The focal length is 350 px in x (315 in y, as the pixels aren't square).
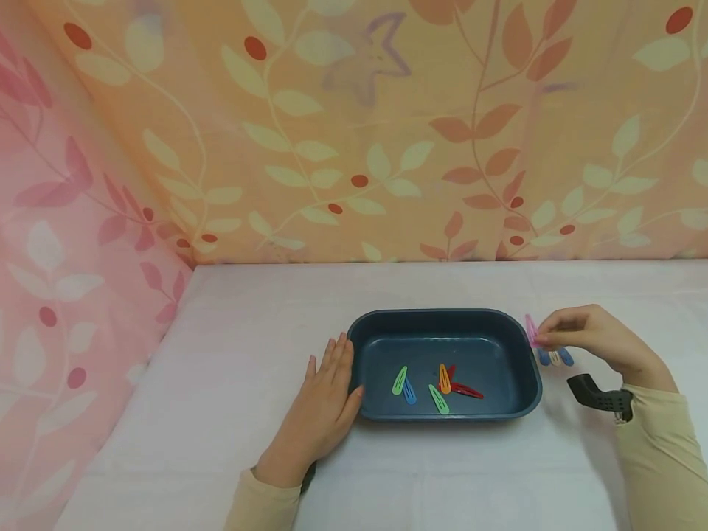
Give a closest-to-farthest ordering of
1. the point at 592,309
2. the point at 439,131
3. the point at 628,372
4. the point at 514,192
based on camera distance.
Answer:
1. the point at 628,372
2. the point at 592,309
3. the point at 439,131
4. the point at 514,192

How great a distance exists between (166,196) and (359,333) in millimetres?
367

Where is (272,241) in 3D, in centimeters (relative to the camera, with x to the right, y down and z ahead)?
(-14.2, -4.8, 62.8)

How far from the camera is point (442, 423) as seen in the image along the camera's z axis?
43.6 cm

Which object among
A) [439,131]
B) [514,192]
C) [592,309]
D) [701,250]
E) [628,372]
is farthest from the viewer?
[701,250]

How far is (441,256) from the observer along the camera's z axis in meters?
0.631

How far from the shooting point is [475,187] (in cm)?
50.9

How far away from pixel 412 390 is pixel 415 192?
0.318m

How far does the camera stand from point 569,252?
23.75 inches

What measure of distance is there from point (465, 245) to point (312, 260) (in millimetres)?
288

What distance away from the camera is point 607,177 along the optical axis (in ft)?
1.540

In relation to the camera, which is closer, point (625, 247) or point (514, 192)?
point (514, 192)

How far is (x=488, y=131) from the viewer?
1.440 ft

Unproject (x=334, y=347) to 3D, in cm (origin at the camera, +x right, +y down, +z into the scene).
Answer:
(-2.6, 12.0, 46.1)

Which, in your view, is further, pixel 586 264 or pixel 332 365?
pixel 586 264

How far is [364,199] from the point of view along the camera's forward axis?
1.742 feet

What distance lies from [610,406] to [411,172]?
1.301ft

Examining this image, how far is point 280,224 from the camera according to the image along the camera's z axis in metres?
0.594

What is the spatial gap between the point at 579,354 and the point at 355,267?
0.401m

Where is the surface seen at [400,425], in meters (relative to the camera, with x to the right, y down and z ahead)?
(0.059, 0.227, 0.437)

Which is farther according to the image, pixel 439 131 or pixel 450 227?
pixel 450 227

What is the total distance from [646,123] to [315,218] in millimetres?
480

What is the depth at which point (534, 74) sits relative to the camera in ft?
1.210
